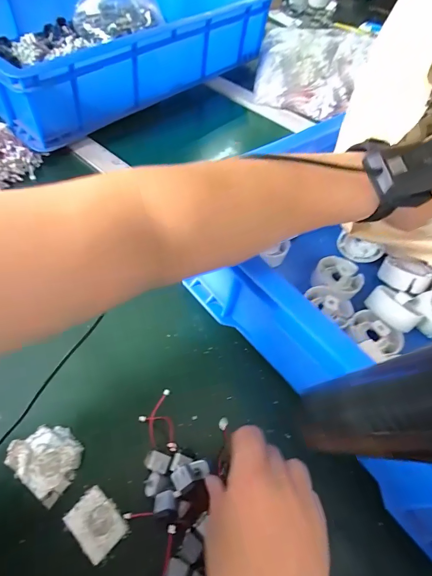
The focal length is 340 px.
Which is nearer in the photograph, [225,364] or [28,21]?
[225,364]

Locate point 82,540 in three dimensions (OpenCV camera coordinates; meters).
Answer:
(-0.113, 0.213, 0.281)

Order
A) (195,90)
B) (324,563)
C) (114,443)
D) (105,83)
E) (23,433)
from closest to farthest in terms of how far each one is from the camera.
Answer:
(324,563)
(23,433)
(114,443)
(105,83)
(195,90)

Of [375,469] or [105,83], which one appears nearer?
[375,469]

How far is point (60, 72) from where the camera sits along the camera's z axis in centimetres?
45.7

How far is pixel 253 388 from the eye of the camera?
0.370 meters

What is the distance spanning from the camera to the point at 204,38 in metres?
0.623

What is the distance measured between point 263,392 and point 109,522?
7.33 inches

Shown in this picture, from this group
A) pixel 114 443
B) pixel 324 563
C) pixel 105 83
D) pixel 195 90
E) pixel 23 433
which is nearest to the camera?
pixel 324 563

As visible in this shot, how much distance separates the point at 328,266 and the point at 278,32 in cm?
63.9

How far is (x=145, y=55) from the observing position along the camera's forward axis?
1.798 ft

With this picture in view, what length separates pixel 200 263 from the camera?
0.765 feet

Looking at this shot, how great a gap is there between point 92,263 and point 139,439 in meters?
0.242

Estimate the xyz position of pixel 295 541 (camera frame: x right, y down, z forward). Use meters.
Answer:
(0.043, 0.141, 0.192)

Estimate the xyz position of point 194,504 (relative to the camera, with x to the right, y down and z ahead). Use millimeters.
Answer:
(-20, 187, 292)

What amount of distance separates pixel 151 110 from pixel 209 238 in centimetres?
51.9

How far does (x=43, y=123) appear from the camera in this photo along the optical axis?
1.742 ft

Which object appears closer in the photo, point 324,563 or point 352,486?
point 324,563

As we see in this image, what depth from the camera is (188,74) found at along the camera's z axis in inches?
25.74

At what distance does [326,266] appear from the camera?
0.423 m

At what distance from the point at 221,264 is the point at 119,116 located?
0.476 meters

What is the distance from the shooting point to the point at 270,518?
19.7cm

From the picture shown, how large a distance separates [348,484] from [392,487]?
0.060 metres
